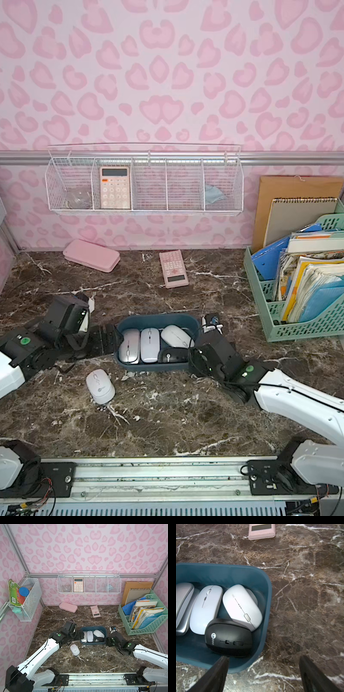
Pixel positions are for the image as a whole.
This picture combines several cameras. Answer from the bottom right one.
What lateral correction lines the TCP up with the black mouse @ (x=229, y=639), in cm? Positive means right. -5.8
What forward distance along the gripper's axis separates the fingertips from the black mouse @ (x=229, y=639), in cm? 6.2
